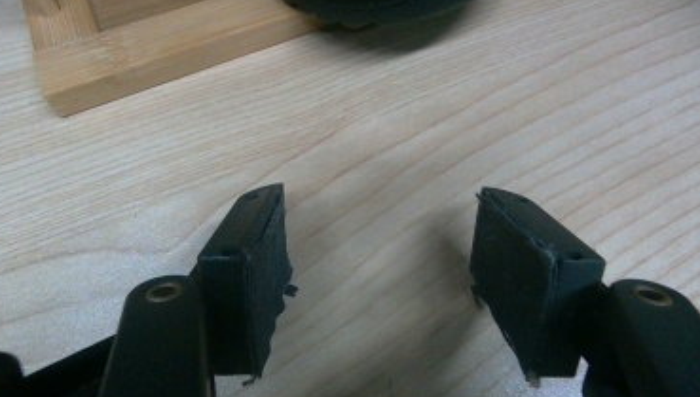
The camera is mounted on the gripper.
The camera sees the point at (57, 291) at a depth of 10.4 cm.
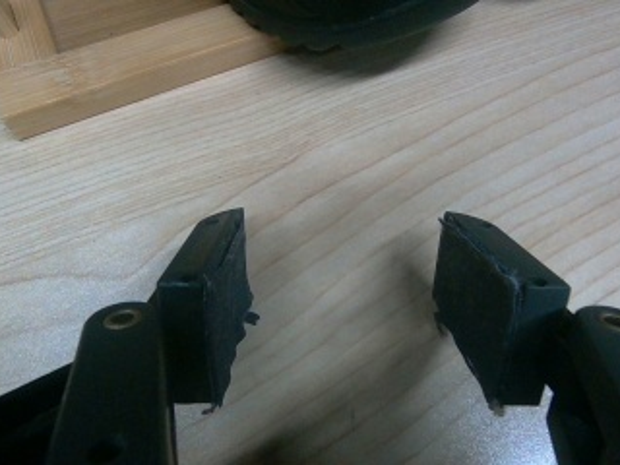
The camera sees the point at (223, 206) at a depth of 12.1 cm.
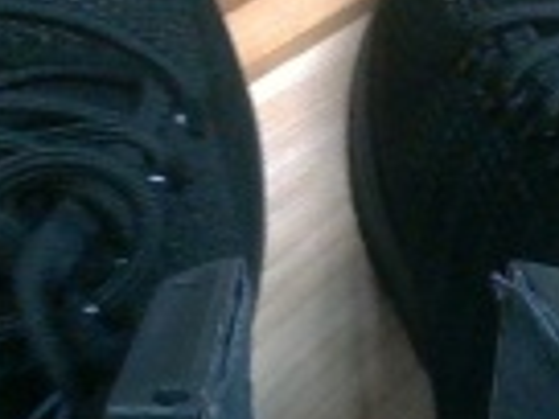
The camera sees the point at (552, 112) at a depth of 17.0 cm.
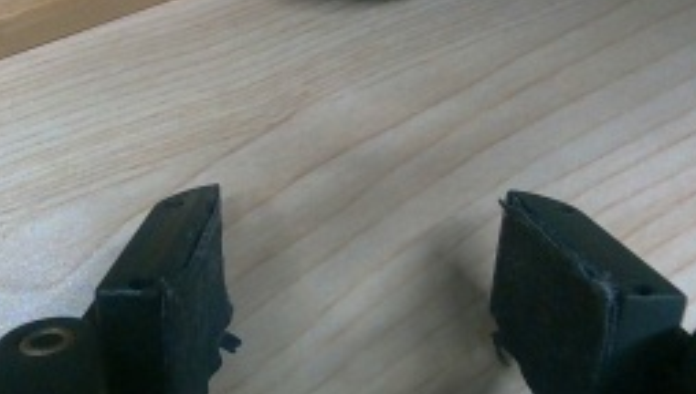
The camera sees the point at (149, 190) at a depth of 11.8 cm.
